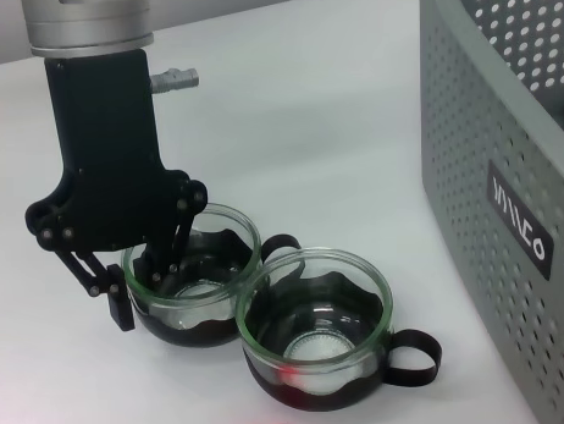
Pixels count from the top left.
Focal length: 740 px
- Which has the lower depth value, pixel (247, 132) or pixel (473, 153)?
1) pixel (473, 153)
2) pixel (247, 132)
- 1)
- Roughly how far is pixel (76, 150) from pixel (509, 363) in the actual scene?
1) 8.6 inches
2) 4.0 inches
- 1)
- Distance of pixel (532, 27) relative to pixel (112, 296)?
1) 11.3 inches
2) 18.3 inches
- 1)
